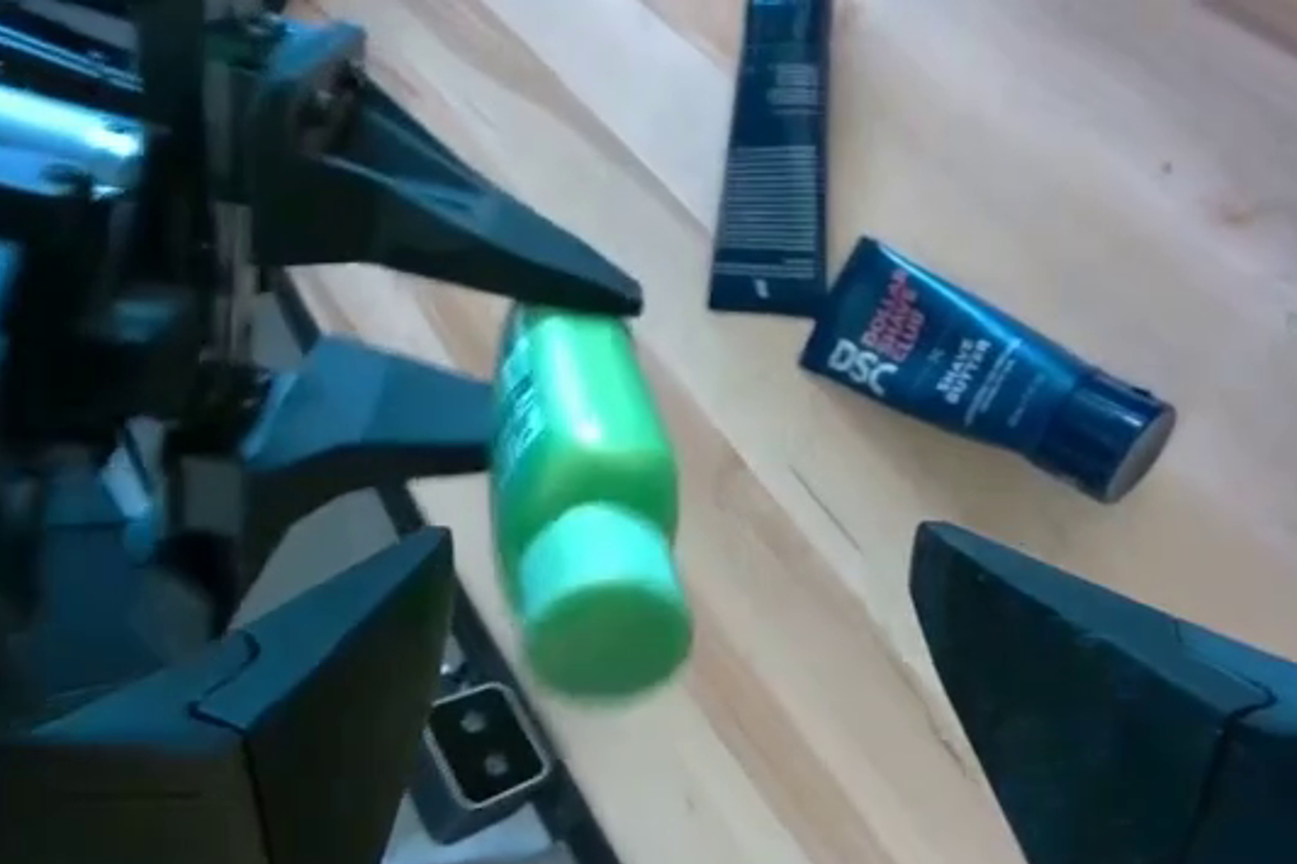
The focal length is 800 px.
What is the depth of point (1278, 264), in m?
0.19
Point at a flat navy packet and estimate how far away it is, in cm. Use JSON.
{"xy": [772, 147], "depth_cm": 26.2}
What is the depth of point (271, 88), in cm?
12.9
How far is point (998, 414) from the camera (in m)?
0.21
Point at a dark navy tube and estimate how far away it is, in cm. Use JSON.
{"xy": [984, 366], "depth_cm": 21.6}
